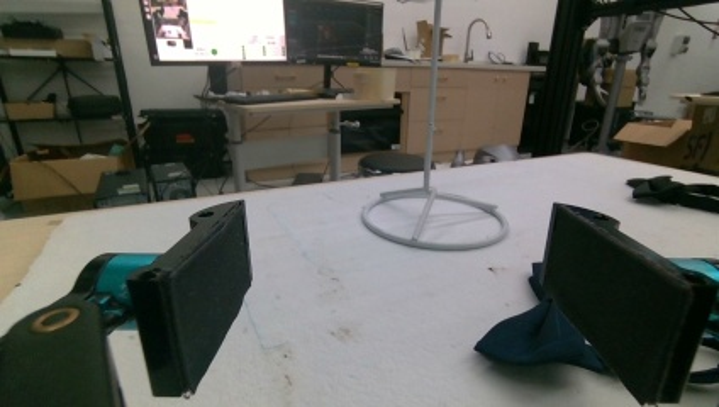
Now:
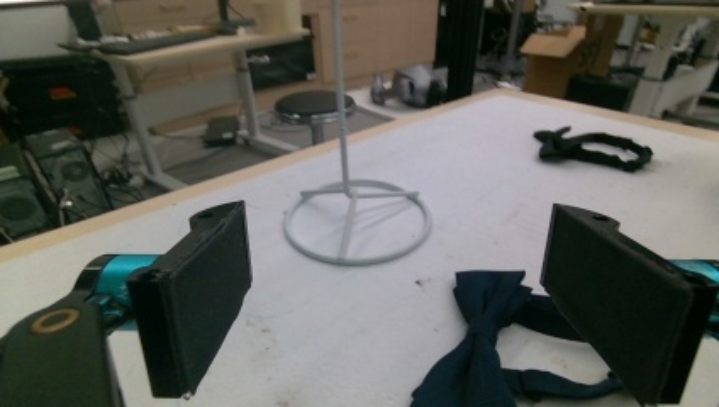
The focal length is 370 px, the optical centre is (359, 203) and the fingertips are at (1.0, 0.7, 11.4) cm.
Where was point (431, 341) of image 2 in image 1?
[501, 312]
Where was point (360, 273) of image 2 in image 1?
[432, 255]
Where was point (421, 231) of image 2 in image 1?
[496, 234]
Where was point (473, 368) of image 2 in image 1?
[548, 323]
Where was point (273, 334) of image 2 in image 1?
[342, 283]
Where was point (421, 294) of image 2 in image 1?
[493, 277]
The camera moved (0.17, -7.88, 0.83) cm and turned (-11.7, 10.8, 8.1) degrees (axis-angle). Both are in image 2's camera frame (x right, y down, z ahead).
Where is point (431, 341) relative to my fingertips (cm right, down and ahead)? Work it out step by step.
In image 1: (501, 312)
Lens distortion: small
Without the rotation = (501, 312) rotated by (11.7, -10.8, -8.1) degrees = (430, 216)
Parallax in y = 216 - 341 = -125 px
Pixels from centre = 216 - 203 = 13 px
Depth = (focal length · move down - pixels from centre · move ahead) / parallax = (370 · (-7.88) - 13 · 0.83) / (-125) = (-2915.6 - 10.79) / (-125) = -2926.39 / (-125) = 23.4 cm
Right of the camera = (x - centre x) · depth / focal length = (431 - 359) · 23.4 / 370 = 4.6 cm
Down from the camera = (y - centre y) · depth / focal length = (341 - 203) · 23.4 / 370 = 8.7 cm
Offset = (right, down, depth) - fingertips = (4.6, 8.7, 23.4) - (1.0, 0.7, 11.4) = (3.6, 8.0, 12.0) cm
Between the fingers? no
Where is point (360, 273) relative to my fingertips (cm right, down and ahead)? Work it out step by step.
In image 1: (432, 255)
Lens distortion: small
Without the rotation = (432, 255) rotated by (11.7, -10.8, -8.1) degrees = (362, 173)
Parallax in y = 173 - 273 = -100 px
Pixels from centre = 173 - 203 = -30 px
Depth = (focal length · move down - pixels from centre · move ahead) / parallax = (370 · (-7.88) - (-30) · 0.83) / (-100) = (-2915.6 - (-24.9)) / (-100) = -2890.7 / (-100) = 28.9 cm
Right of the camera = (x - centre x) · depth / focal length = (360 - 359) · 28.9 / 370 = 0.1 cm
Down from the camera = (y - centre y) · depth / focal length = (273 - 203) · 28.9 / 370 = 5.5 cm
Offset = (right, down, depth) - fingertips = (0.1, 5.5, 28.9) - (1.0, 0.7, 11.4) = (-0.9, 4.8, 17.5) cm
Between the fingers? no
